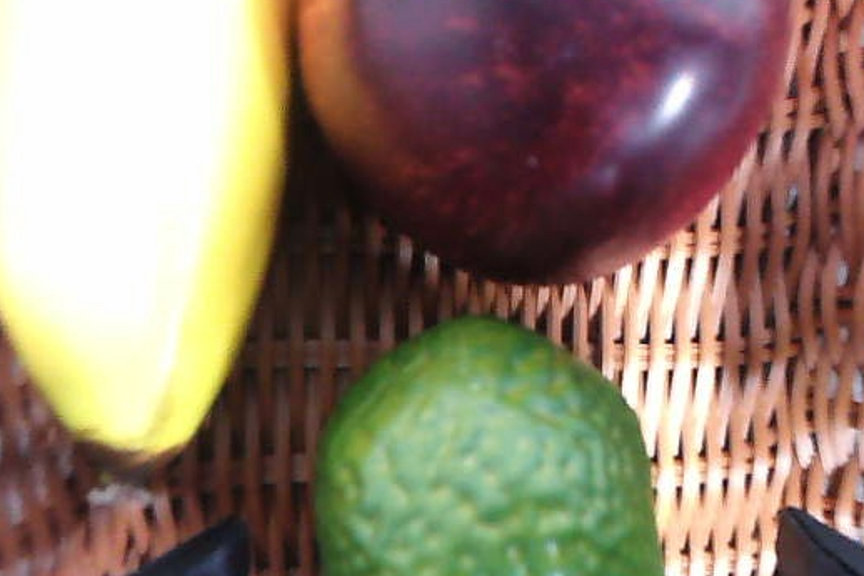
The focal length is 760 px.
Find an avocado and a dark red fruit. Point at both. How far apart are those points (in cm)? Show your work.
Avocado: pixel (489, 453), depth ≈ 9.6 cm
Dark red fruit: pixel (537, 101), depth ≈ 8.7 cm
Gap in the image plane ≈ 4.2 cm
Depth gap = 9.6 − 8.7 = 0.9 cm
Total distance = √(gap in the image plane² + depth gap²) = √(4.2² + 0.9²) = 4.3 cm
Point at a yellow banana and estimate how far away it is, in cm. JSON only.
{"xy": [129, 184], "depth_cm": 9.8}
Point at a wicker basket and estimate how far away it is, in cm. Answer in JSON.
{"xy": [838, 284], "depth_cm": 14.8}
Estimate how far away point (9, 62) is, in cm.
9.3
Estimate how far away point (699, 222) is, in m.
0.153
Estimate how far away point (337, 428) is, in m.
0.107
